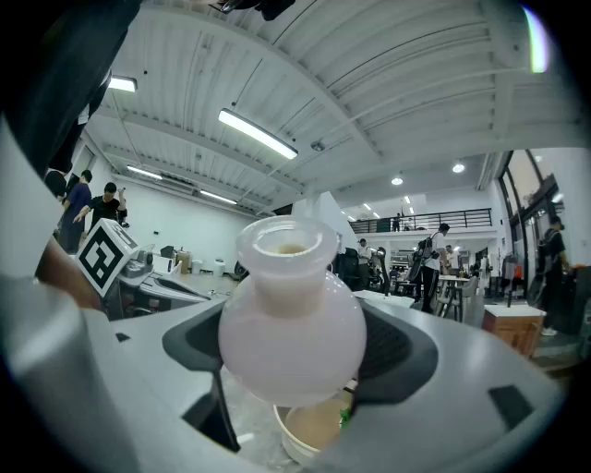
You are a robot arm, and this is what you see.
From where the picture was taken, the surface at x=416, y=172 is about 4.65 m away.
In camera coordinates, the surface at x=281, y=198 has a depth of 4.00 m.
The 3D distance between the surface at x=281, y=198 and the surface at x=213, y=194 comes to 2.24 m.
